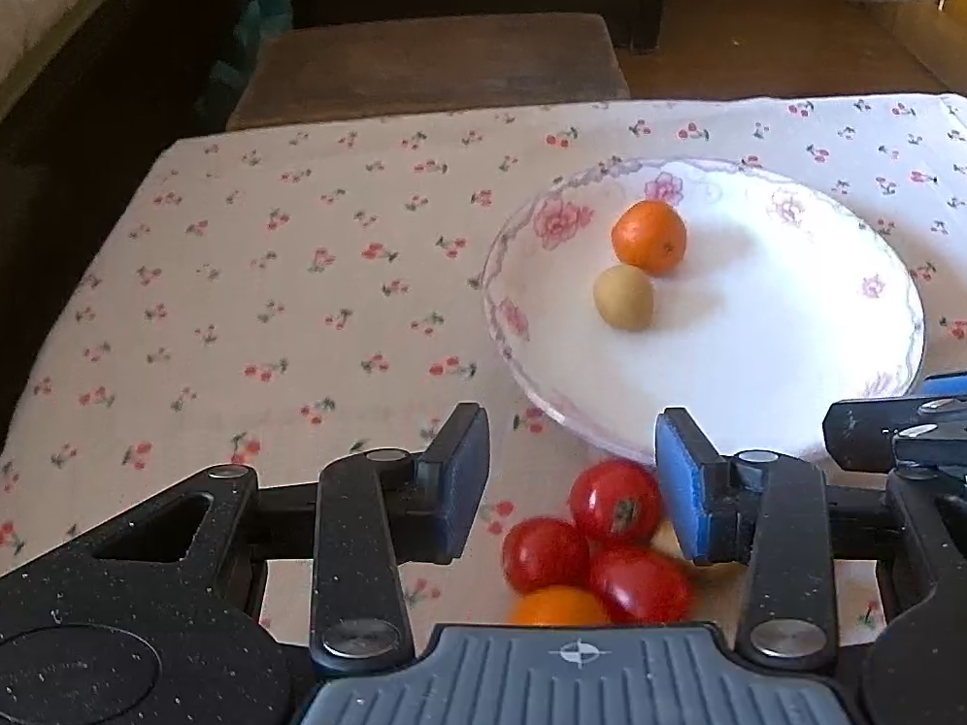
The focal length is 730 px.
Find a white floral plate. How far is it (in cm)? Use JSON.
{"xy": [776, 358], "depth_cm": 30.0}
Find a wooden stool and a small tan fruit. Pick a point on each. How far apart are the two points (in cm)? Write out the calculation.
Wooden stool: pixel (426, 67), depth: about 50.8 cm
Small tan fruit: pixel (622, 297), depth: about 30.2 cm
Difference in the image plane: about 20.2 cm
Depth difference = 50.8 - 30.2 = 20.6 cm
Total distance = sqrt(difference in the image plane^2 + depth difference^2) = sqrt(20.2^2 + 20.6^2) = 28.9 cm
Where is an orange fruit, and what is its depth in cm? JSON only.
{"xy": [559, 608], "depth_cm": 19.3}
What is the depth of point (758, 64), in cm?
107.9
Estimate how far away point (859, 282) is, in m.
0.317
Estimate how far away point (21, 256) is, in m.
0.313
